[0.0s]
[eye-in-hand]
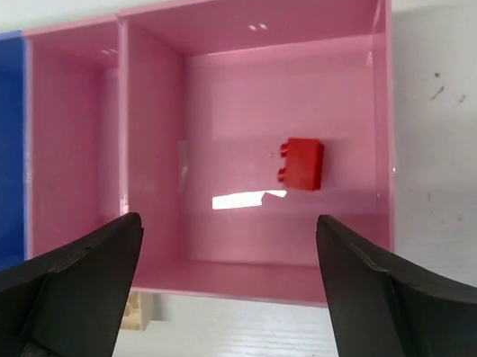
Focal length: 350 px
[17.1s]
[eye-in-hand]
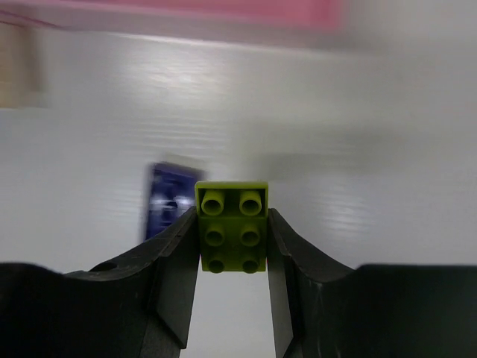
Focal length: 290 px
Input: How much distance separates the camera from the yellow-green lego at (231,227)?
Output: approx. 134 millimeters
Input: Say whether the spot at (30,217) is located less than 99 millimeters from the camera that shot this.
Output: nope
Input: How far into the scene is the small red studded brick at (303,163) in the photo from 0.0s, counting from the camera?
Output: approx. 217 millimeters
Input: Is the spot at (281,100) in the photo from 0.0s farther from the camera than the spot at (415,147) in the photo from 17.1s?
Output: yep
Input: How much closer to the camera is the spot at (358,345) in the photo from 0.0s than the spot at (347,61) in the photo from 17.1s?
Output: 75 millimeters
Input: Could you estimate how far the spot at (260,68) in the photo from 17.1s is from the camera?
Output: approx. 175 millimeters
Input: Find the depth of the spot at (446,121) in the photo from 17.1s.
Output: approx. 175 millimeters
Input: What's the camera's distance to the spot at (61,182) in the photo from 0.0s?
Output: approx. 255 millimeters
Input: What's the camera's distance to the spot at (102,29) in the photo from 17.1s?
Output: approx. 173 millimeters
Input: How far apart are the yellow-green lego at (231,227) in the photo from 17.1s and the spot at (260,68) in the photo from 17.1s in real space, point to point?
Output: approx. 98 millimeters
